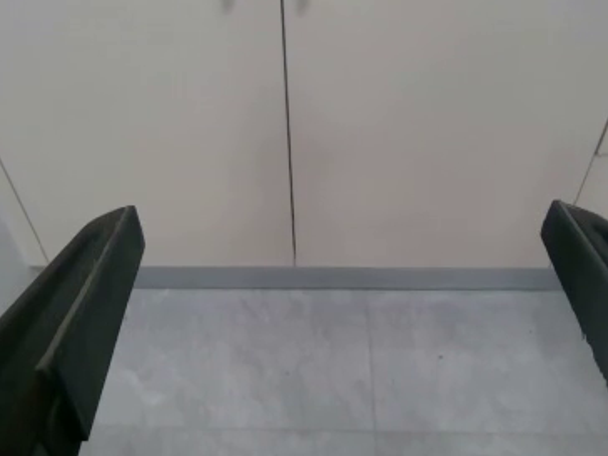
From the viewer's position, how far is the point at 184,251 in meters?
0.896

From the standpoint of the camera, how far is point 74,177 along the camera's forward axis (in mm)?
794

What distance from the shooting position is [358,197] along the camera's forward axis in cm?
80.4

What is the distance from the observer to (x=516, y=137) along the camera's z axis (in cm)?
72.5

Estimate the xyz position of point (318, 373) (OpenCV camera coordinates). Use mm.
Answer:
(23, 240, 895)

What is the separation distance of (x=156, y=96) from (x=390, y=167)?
0.325 meters

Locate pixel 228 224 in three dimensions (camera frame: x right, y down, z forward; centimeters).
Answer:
(-11.8, -0.5, 85.1)

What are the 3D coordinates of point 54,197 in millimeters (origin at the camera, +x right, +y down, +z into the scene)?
(-376, -45, 822)

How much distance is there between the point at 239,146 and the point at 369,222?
235 millimetres

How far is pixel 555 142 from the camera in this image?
72.8 centimetres

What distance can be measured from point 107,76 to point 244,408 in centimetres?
52.6

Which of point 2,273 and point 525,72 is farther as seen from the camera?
point 2,273

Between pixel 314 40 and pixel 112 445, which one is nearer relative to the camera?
pixel 314 40

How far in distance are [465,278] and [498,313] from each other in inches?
3.35

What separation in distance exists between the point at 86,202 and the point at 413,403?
0.592 meters

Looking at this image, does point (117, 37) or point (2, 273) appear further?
point (2, 273)

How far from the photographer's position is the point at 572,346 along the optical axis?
35.77 inches

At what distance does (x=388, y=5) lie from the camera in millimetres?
610

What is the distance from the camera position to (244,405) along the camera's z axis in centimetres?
85.6

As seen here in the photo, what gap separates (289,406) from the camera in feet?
2.800

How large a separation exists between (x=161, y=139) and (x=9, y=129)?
0.671ft
